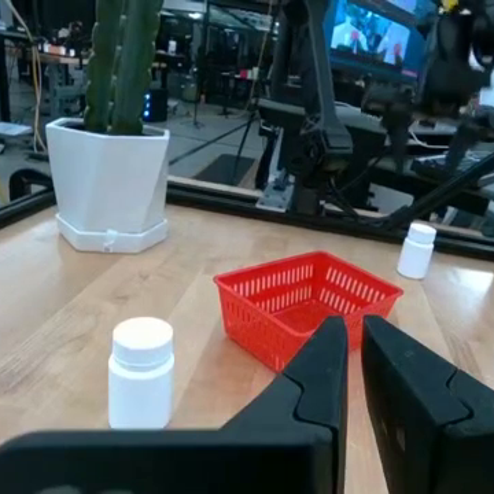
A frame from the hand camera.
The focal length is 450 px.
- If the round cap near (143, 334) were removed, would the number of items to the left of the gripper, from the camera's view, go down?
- Yes
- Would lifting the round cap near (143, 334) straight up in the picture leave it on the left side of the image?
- Yes
